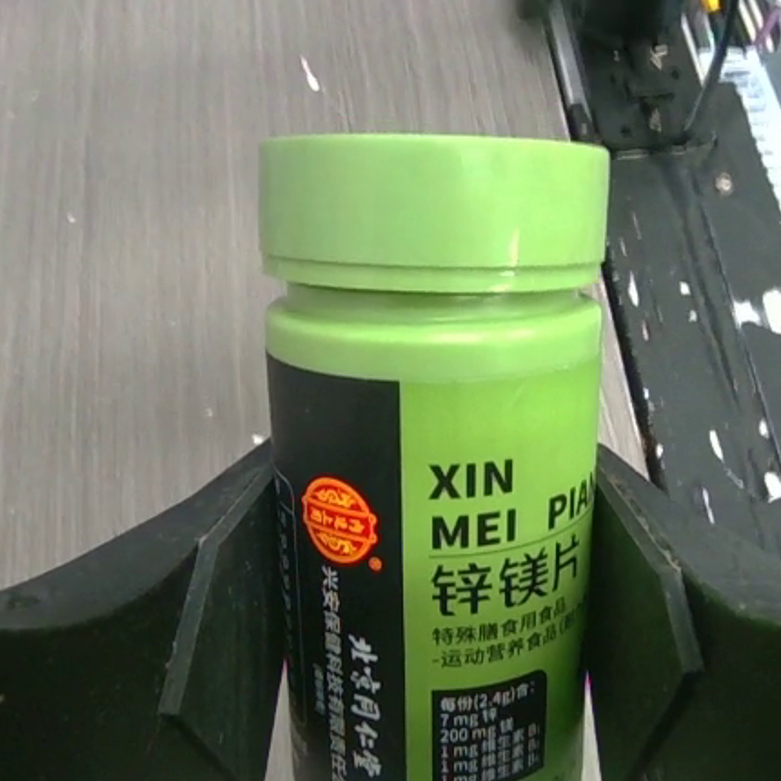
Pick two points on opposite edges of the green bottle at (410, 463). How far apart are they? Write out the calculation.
Physical span ≈ 4.4 cm
Edge pixels: (275, 463), (594, 463)
Span in pixels = 594 - 275 = 319 px
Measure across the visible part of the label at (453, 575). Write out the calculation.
Physical span ≈ 3.2 cm
Edge pixels: (282, 575), (589, 575)
Span in pixels = 589 - 282 = 307 px
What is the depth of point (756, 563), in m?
0.088
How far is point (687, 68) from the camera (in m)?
0.484
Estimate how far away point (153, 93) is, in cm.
47.7
